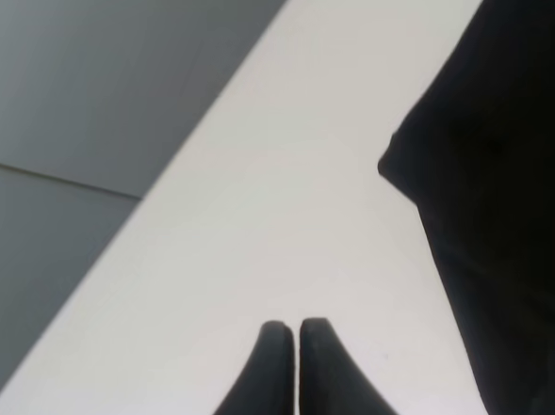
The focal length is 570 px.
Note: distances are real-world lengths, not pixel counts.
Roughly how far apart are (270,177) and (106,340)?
0.504ft

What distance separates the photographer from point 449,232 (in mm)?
266

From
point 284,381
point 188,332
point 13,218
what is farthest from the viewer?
point 13,218

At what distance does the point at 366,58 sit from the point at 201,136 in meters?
0.11

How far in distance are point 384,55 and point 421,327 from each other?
14.2 cm

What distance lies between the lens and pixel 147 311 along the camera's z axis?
35.5 centimetres

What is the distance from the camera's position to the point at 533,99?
0.847ft

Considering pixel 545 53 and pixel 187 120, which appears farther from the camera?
pixel 187 120

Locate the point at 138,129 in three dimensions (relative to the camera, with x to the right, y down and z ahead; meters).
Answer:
(-0.117, -0.066, 0.479)

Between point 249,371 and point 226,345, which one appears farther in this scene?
point 226,345

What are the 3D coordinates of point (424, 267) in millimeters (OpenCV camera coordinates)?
(70, 29, 272)

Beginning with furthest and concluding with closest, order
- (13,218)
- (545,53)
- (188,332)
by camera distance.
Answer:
(13,218), (188,332), (545,53)

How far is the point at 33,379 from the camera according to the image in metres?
0.40

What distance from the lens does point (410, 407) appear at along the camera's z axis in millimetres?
263

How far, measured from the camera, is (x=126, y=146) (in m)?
0.48

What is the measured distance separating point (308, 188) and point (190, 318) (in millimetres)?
105

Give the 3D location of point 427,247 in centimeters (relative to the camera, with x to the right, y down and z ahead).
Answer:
(7.1, 1.9, 27.4)

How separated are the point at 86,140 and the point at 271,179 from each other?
19.8 cm

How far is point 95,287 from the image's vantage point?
38.4cm

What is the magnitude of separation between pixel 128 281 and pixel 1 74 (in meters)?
0.16

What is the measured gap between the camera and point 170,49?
1.472 feet

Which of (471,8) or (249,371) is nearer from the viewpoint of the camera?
(249,371)

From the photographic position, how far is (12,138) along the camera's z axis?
0.41 m
